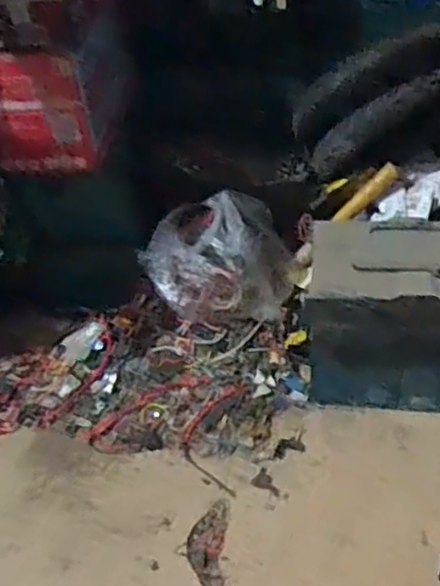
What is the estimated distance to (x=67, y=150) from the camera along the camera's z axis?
1.070 metres

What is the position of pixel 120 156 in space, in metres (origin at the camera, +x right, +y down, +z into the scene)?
(-0.194, -0.270, 1.311)

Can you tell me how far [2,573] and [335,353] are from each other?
59.9 cm

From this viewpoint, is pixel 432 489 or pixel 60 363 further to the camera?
pixel 60 363

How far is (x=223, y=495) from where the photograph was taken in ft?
3.306

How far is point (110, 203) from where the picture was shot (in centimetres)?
130.9

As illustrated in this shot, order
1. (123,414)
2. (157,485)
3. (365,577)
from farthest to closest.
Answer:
(123,414), (157,485), (365,577)

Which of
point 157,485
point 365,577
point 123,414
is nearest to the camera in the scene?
point 365,577

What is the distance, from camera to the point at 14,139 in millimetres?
1107

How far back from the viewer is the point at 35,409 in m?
1.154

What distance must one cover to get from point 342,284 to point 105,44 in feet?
2.123

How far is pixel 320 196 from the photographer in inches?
50.15

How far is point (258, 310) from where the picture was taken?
1.224m

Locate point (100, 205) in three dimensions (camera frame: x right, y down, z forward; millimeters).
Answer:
(-229, -170, 1293)

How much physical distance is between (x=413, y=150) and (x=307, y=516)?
699 millimetres

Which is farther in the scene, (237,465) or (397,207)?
(397,207)

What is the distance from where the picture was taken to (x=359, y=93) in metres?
1.213

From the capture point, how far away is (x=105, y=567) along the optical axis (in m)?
0.945

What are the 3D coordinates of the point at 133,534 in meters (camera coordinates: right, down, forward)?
(-0.128, 0.361, 0.978)

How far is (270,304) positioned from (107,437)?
37.7cm

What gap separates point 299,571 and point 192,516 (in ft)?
0.593

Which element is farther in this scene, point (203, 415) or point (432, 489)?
point (203, 415)

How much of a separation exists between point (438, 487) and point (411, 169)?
1.952 ft
